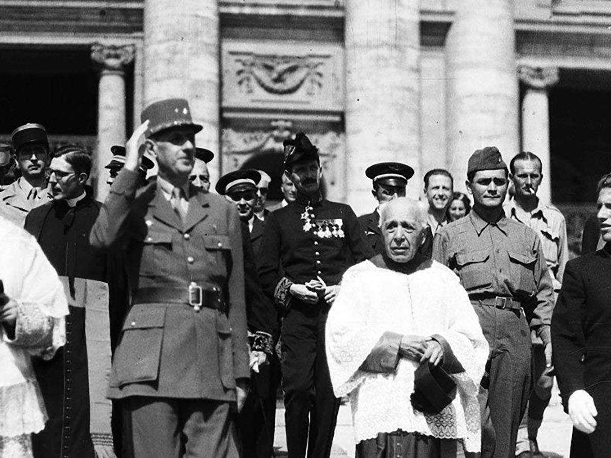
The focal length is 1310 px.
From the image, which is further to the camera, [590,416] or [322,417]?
[322,417]

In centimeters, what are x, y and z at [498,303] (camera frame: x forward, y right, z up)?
(927, 137, -53)

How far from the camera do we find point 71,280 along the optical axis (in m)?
8.51

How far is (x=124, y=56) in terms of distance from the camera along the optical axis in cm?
1898

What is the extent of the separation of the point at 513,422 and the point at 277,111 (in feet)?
35.2

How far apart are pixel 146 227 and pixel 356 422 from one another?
1716 mm

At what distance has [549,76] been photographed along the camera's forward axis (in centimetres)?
2009

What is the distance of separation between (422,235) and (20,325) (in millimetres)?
2606

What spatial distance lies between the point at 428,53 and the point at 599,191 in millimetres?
12332

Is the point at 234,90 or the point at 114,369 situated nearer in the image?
the point at 114,369

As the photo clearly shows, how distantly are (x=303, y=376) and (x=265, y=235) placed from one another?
1.10 m

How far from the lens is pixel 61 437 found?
8217mm

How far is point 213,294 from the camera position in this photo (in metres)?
7.03

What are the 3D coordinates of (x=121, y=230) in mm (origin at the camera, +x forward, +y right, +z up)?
(6779, -955, -9)

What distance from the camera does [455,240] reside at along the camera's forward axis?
31.3ft

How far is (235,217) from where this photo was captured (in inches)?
289

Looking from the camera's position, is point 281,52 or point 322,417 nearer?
point 322,417

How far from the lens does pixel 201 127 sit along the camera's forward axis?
24.3 feet

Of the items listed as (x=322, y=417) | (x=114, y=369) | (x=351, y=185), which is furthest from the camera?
(x=351, y=185)

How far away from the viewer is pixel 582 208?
21906 mm

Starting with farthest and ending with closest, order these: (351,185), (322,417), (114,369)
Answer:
(351,185)
(322,417)
(114,369)

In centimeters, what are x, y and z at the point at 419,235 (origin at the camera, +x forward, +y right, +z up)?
(775, 67, -4)

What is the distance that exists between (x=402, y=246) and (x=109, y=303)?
5.70 ft
